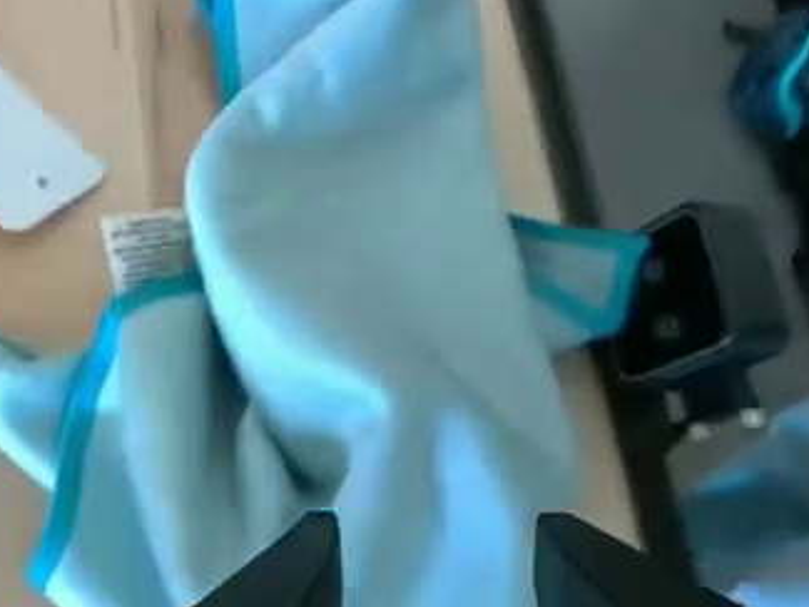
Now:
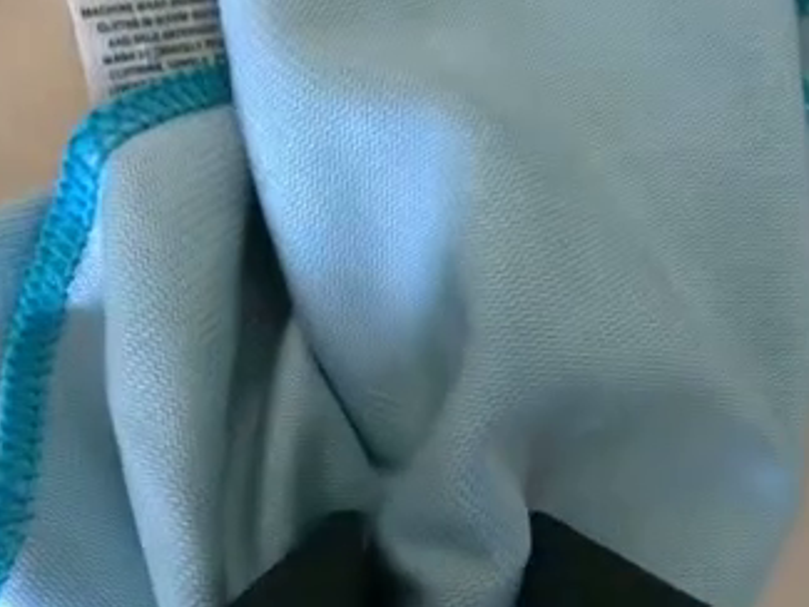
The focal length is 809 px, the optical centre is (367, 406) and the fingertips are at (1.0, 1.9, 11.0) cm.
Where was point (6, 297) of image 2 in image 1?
[61, 404]
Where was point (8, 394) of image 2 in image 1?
[62, 459]
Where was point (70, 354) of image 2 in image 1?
[108, 431]
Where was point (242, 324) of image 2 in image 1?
[213, 408]
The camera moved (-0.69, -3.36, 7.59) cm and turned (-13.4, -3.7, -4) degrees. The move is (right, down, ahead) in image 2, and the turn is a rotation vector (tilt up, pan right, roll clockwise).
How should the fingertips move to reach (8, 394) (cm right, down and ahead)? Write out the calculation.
Same point in image 1: (62, 459)
Lens distortion: small
Without the rotation = (62, 459) rotated by (13.4, 3.7, 4) degrees = (120, 250)
Shift in y = 250 - 394 = -144 px
Pixels from centre = 250 - 406 = -156 px
Depth = (focal length · move down - pixels from centre · move ahead) / shift = (809 · (-3.36) - (-156) · 7.59) / (-144) = (-2718.24 - (-1184.04)) / (-144) = -1534.2 / (-144) = 10.7 cm
Right of the camera = (x - centre x) · depth / focal length = (8 - 367) · 10.7 / 809 = -4.7 cm
Down from the camera = (y - centre y) · depth / focal length = (394 - 406) · 10.7 / 809 = -0.2 cm
From the fingertips = (right, down, depth) - fingertips = (-4.7, -0.2, 10.7) - (1.0, 1.9, 11.0) = (-5.7, -2.1, -0.3) cm
Between the fingers? no
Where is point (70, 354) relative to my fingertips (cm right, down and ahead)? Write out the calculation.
Same point in image 1: (108, 431)
Lens distortion: small
Without the rotation = (108, 431) rotated by (13.4, 3.7, 4) degrees = (165, 224)
Shift in y = 224 - 354 = -130 px
Pixels from centre = 224 - 406 = -182 px
Depth = (focal length · move down - pixels from centre · move ahead) / shift = (809 · (-3.36) - (-182) · 7.59) / (-130) = (-2718.24 - (-1381.38)) / (-130) = -1336.86 / (-130) = 10.3 cm
Right of the camera = (x - centre x) · depth / focal length = (70 - 367) · 10.3 / 809 = -3.8 cm
Down from the camera = (y - centre y) · depth / focal length = (354 - 406) · 10.3 / 809 = -0.7 cm
From the fingertips = (right, down, depth) - fingertips = (-3.8, -0.7, 10.3) - (1.0, 1.9, 11.0) = (-4.8, -2.6, -0.7) cm
Between the fingers? no
